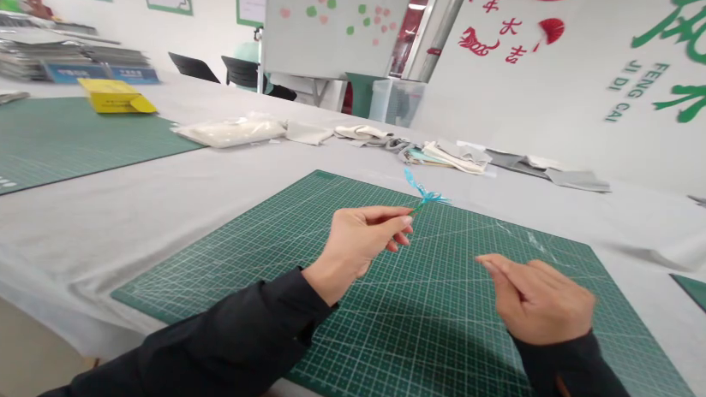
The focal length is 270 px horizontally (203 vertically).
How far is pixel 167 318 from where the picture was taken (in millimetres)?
278

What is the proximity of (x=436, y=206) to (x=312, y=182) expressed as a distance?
27.9 cm

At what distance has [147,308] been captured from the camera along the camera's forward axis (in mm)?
284

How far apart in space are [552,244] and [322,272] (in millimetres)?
496

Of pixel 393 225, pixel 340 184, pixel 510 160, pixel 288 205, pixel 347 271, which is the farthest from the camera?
pixel 510 160

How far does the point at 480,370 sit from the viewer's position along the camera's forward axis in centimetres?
27.1

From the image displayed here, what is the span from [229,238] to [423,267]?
28.7cm

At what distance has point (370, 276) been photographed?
36.0 centimetres

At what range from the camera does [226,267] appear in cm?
34.3

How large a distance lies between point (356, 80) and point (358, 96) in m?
0.194

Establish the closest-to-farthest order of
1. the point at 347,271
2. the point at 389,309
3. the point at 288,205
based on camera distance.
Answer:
the point at 347,271 < the point at 389,309 < the point at 288,205

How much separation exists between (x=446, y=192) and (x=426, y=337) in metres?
0.459

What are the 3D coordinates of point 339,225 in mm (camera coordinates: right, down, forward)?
(-13, 36, 272)

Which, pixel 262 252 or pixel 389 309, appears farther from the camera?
pixel 262 252

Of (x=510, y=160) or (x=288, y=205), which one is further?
(x=510, y=160)

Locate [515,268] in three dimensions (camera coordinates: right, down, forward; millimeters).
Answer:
(150, 84, 245)

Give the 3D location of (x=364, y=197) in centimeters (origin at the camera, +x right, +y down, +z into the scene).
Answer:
(2.4, -0.2, 54.5)

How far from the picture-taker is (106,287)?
299mm

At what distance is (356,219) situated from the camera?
27.9 centimetres

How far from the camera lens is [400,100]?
2512 millimetres

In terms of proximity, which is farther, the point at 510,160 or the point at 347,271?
the point at 510,160

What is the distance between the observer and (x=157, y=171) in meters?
0.531

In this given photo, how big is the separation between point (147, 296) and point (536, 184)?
0.988m
